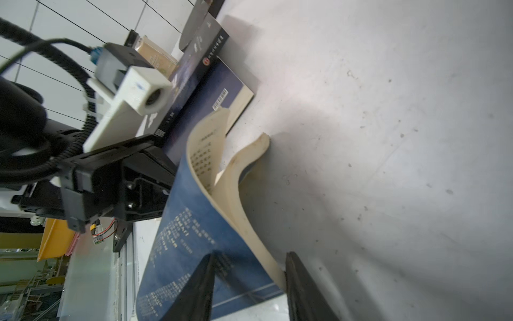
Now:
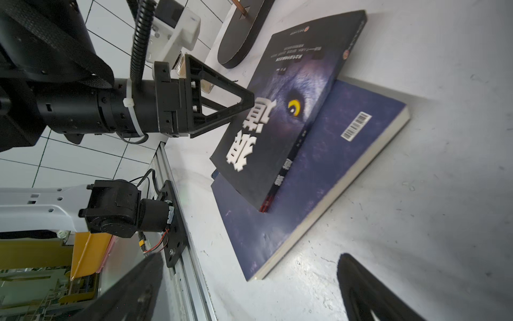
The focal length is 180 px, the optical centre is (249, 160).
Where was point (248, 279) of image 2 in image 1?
hidden
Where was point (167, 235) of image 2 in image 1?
[116, 221]
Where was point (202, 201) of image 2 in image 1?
hidden
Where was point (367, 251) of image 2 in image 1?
hidden
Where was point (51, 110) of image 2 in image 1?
moved
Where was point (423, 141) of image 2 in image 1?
[295, 141]
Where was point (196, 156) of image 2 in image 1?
hidden
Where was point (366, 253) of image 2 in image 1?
hidden
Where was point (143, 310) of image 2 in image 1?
on the gripper
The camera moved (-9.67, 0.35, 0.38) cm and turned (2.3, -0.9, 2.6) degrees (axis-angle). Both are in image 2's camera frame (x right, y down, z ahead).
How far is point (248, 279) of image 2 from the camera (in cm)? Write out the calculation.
Match in image 1: hidden, so can't triangulate
Estimated depth ≈ 18.9 cm
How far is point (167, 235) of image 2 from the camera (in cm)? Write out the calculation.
Match in image 1: (116, 221)
Lens distortion: small, but non-square pixels can throw off triangulation
Estimated depth ≈ 38.0 cm
